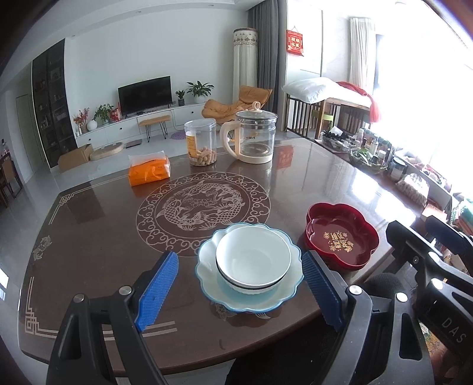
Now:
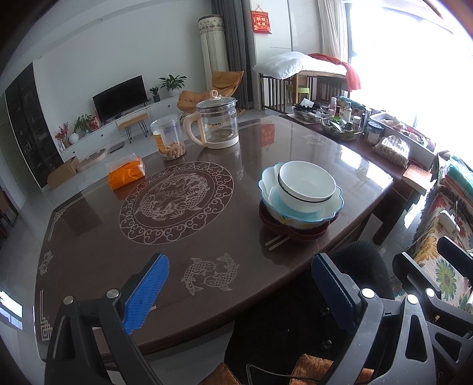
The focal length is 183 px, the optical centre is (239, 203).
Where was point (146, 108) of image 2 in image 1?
[170, 110]
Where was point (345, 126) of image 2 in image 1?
[372, 159]
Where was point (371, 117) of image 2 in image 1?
[395, 153]
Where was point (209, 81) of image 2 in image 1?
[236, 94]
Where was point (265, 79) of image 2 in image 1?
[291, 101]
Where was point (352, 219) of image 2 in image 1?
[383, 253]
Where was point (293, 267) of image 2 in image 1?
hidden
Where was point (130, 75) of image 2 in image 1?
[158, 74]
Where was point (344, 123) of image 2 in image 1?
[371, 156]
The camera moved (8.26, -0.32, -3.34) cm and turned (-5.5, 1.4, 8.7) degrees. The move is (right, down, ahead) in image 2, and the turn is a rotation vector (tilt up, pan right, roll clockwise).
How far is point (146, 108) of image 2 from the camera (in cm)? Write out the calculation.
Match in image 1: (170, 110)
Lens distortion: too large to triangulate
Estimated depth ≈ 226.2 cm
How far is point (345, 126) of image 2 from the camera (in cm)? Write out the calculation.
Match in image 1: (372, 159)
Lens distortion: too large to triangulate
Estimated depth ≈ 81.7 cm
